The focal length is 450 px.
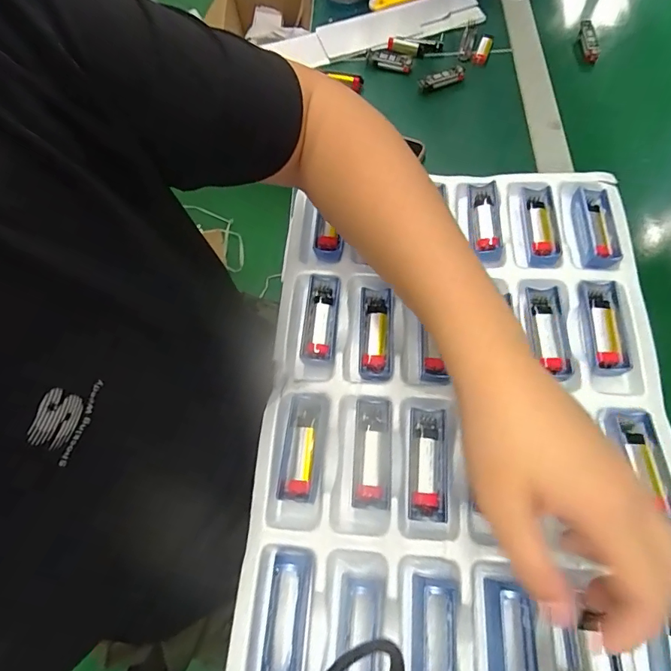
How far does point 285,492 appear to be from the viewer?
341 millimetres

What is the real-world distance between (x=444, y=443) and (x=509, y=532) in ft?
0.346

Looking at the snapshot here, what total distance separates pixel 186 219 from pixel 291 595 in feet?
0.915

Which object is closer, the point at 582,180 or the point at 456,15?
the point at 582,180

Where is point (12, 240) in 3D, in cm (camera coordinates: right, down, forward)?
(-13.9, -4.1, 19.7)

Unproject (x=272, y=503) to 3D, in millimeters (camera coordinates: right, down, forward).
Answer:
(-46, 123, 341)

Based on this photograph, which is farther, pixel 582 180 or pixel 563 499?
pixel 582 180

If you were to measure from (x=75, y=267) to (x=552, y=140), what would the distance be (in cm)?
57.7

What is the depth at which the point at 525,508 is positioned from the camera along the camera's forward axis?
23.3 centimetres

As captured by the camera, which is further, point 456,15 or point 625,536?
point 456,15

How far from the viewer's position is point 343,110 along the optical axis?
1.058ft

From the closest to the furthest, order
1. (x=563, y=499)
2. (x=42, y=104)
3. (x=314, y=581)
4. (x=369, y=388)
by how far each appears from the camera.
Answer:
(x=42, y=104) < (x=563, y=499) < (x=314, y=581) < (x=369, y=388)

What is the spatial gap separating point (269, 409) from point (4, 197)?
23.1 cm

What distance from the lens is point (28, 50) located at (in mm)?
193

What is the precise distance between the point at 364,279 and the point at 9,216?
268mm

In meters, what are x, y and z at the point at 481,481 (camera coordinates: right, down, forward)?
(0.081, 0.081, 0.252)

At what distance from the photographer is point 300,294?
0.415 meters

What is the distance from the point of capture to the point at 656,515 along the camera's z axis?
0.679ft

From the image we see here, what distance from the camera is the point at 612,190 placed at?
41.7 centimetres

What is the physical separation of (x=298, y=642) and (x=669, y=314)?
0.577 metres

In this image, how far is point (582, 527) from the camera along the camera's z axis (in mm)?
217

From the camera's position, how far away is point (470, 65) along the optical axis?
61.1 centimetres

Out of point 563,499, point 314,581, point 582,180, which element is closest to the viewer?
point 563,499
